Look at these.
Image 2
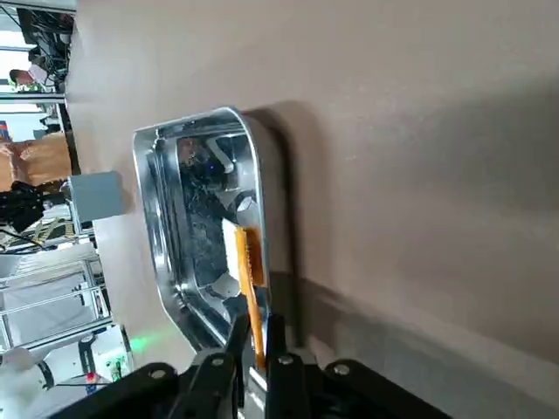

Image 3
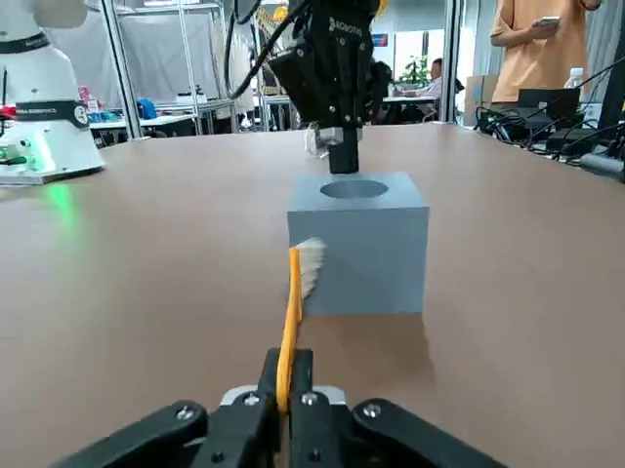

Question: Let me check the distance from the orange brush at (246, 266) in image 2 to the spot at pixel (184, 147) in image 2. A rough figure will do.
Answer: 0.15 meters.

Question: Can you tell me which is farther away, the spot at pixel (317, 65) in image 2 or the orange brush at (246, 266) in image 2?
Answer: The orange brush at (246, 266) in image 2.

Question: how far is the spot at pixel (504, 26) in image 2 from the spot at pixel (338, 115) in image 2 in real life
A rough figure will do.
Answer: 0.06 meters.

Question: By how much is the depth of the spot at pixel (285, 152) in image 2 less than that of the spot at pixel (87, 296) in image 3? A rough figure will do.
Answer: 0.15 meters.

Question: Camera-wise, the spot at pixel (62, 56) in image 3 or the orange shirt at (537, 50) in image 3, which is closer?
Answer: The spot at pixel (62, 56) in image 3.

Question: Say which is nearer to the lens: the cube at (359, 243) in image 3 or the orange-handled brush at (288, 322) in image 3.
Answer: The orange-handled brush.

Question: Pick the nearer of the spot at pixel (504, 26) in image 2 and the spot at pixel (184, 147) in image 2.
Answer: The spot at pixel (504, 26) in image 2.

